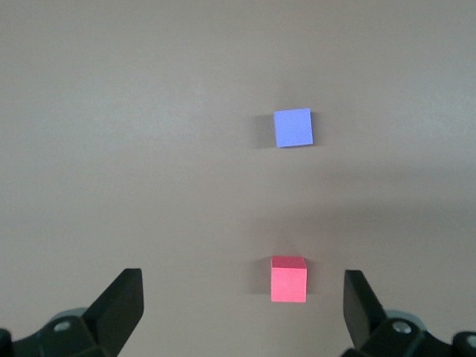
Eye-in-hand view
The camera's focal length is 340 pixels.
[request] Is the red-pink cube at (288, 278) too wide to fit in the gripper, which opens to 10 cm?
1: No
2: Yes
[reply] 1
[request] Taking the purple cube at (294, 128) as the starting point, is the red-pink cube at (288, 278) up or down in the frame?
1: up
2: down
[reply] 2
